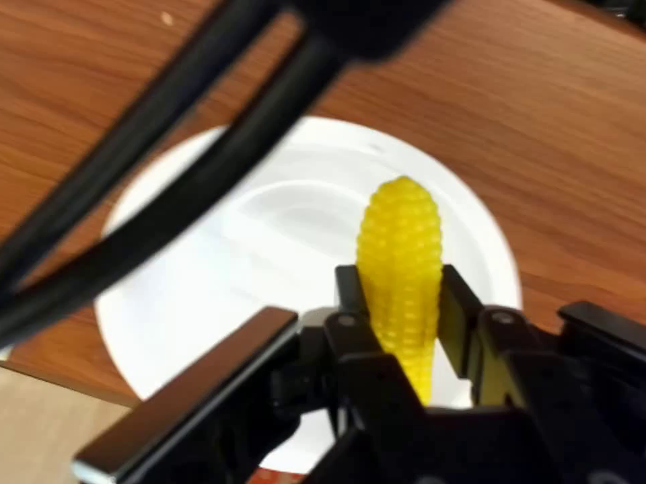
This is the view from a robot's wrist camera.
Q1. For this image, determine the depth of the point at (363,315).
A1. 131 mm

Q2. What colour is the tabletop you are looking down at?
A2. The tabletop is brown.

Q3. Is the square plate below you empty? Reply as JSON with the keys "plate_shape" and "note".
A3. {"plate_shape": "round", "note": "The plate is round, not square, and no food can be seen resting on the visible part of it."}

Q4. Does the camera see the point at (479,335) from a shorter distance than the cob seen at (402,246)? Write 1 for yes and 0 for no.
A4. 1

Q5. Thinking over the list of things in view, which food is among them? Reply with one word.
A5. Corn

